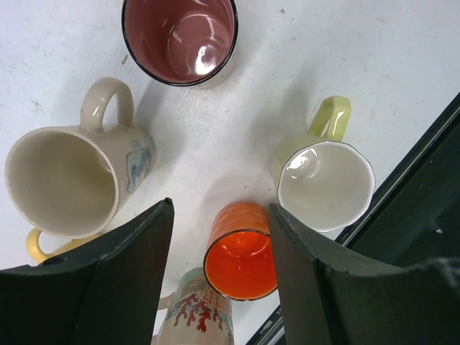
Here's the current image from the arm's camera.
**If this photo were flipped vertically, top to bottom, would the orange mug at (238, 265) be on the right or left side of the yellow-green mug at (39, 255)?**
right

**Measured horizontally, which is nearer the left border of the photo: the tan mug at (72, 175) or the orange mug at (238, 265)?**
the tan mug

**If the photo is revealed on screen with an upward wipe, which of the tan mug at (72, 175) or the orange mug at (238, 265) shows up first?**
the orange mug

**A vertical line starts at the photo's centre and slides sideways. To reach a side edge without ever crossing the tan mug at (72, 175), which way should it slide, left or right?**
right

